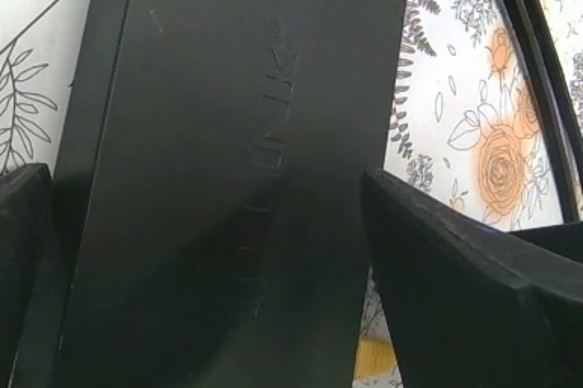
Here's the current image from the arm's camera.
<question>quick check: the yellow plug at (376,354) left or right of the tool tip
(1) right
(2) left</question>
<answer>(1)</answer>
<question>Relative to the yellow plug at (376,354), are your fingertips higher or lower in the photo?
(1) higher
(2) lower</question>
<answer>(1)</answer>
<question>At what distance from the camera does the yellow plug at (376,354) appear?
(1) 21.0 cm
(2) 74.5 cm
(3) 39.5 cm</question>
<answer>(1)</answer>
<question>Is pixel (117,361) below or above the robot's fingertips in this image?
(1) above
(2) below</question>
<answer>(2)</answer>
